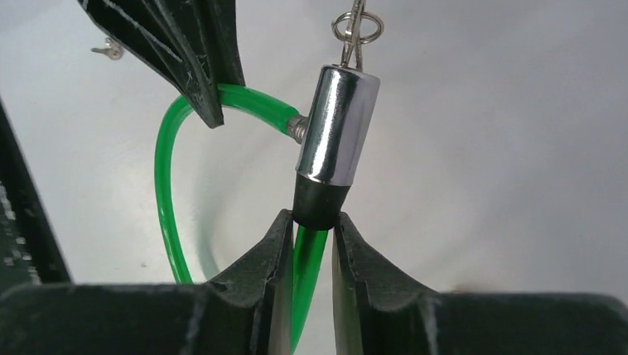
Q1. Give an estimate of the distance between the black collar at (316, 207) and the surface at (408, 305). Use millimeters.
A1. 92 mm.

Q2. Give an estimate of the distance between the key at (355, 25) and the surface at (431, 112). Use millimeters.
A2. 224 mm.

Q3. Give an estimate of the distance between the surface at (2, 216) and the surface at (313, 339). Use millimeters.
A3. 334 mm.

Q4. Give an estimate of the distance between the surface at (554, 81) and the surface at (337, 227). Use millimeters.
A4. 313 mm.

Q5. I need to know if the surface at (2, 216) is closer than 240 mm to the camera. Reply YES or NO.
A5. NO.

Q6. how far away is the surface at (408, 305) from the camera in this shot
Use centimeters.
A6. 3.9 cm.

